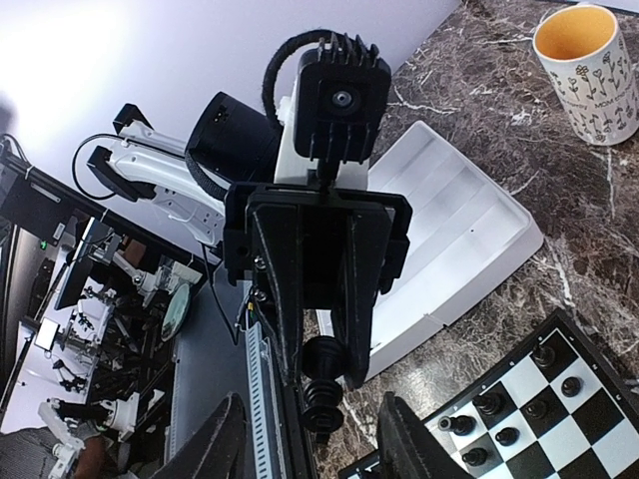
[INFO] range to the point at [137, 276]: 134 centimetres.
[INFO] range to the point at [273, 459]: 42 centimetres.
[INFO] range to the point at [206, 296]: 92 centimetres.
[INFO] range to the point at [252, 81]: 71 centimetres.
